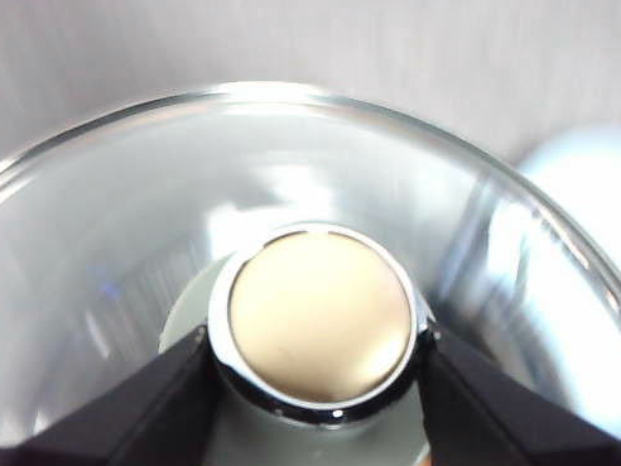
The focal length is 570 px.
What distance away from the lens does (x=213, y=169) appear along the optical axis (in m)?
0.198

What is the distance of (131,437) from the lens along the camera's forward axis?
82 millimetres

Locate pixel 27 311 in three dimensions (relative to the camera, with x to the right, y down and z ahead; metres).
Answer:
(-0.092, 0.026, 0.190)

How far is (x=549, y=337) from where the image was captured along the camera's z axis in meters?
0.185

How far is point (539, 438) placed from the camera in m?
0.079

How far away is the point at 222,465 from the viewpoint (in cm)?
11.5

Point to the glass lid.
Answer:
[81,233]

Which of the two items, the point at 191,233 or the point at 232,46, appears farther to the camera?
the point at 232,46

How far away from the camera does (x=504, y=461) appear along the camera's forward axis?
0.082 m

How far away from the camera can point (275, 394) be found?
0.314 ft

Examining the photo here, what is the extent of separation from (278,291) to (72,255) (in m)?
0.114

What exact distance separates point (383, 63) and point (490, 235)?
27.6cm

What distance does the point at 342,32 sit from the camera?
0.442 m

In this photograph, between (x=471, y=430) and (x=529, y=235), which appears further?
(x=529, y=235)

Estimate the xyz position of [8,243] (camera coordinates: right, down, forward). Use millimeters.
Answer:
(-96, 3, 184)

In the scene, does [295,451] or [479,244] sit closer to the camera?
[295,451]

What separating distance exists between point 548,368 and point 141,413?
137 mm

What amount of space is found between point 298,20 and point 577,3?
0.233 m
